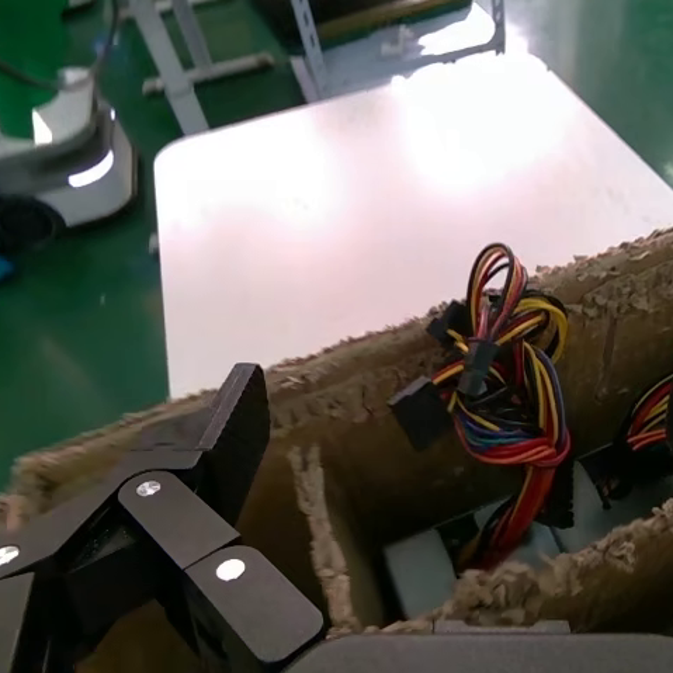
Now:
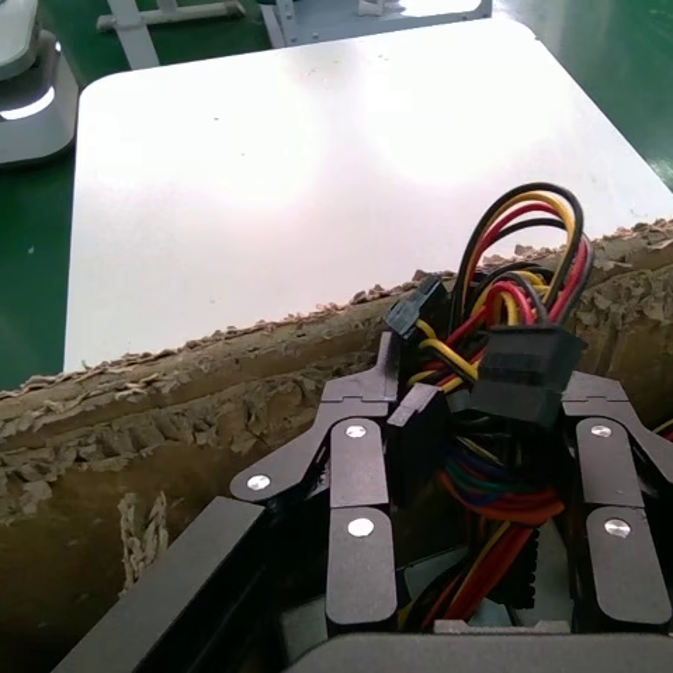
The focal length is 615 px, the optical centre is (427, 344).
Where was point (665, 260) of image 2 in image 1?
[644, 266]
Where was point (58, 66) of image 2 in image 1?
[114, 132]
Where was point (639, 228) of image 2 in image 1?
[624, 245]
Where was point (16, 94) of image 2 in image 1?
[80, 161]
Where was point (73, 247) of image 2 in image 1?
[165, 294]
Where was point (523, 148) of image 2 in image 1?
[544, 171]
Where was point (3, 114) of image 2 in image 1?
[70, 180]
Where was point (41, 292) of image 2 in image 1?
[116, 337]
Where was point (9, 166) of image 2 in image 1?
[77, 226]
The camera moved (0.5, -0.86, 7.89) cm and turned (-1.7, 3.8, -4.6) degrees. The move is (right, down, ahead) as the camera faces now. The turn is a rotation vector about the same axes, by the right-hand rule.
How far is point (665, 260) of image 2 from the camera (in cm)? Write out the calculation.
Match in image 1: (644, 266)
Lens distortion: small
Corrected for the turn = (644, 266) rotated by (1.7, -3.8, 4.6) degrees = (606, 265)
Shift in x = 606 - 665 = -59 px
Pixels from centre = 606 - 427 = 179 px
Depth = (focal length × move right - pixels from centre × move ahead) / shift = (615 × 0.5 - 179 × 7.89) / (-59) = (307.5 - 1412.31) / (-59) = -1104.81 / (-59) = 18.7 cm
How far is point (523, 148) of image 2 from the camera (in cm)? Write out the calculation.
Match in image 1: (544, 171)
Lens distortion: small
Corrected for the turn = (544, 171) rotated by (1.7, -3.8, 4.6) degrees = (517, 162)
Shift in y = 162 - 148 = 14 px
Pixels from centre = 162 - 344 = -182 px
Depth = (focal length × move down - pixels from centre × move ahead) / shift = (615 × (-0.86) - (-182) × 7.89) / 14 = (-528.9 - (-1435.98)) / 14 = 907.08 / 14 = 64.8 cm
